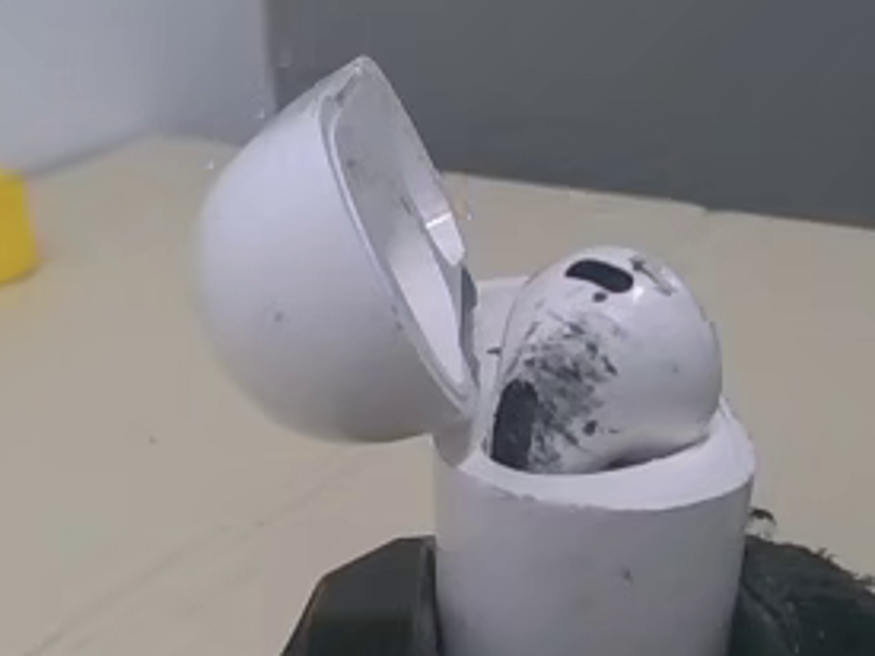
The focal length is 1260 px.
The real-world width of the lid located at (335, 291) is close to 1.7 centimeters.
